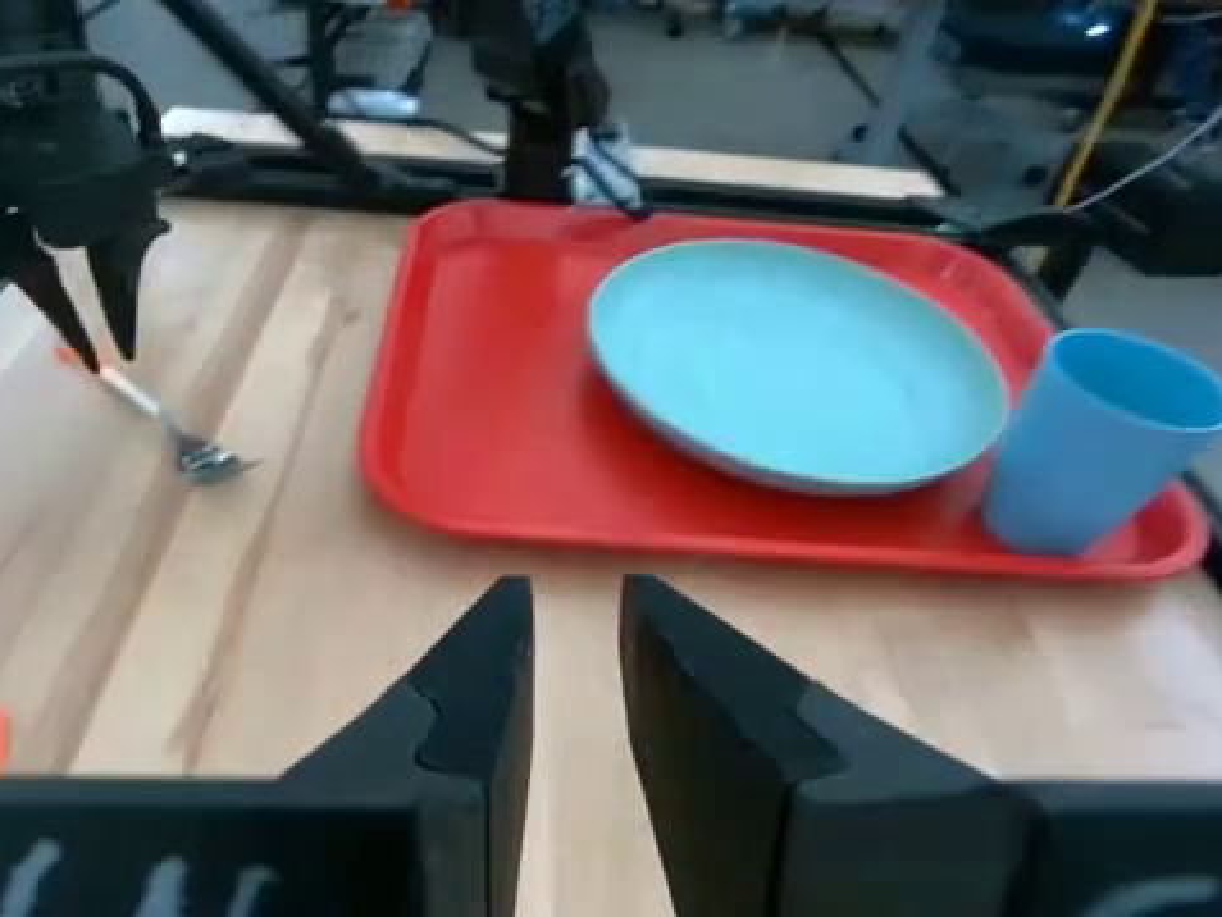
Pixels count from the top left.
The distance of the tray at (508, 452) from the blue cup at (1113, 449) is about 0.283 meters.
From the viewpoint of this photo, the blue cup at (1113, 449) is 0.364 meters away.
Taking its longest dimension, the blue cup at (1113, 449) measures about 0.109 meters.
Looking through the camera, the tray at (508, 452) is about 0.460 meters away.
